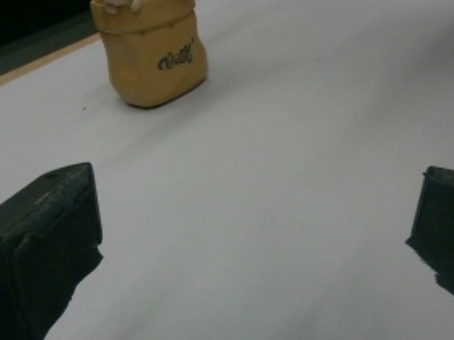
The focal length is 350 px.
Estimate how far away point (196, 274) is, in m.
0.165
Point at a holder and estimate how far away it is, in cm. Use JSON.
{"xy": [155, 56], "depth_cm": 26.4}
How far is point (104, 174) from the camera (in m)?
0.234
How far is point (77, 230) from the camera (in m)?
0.084
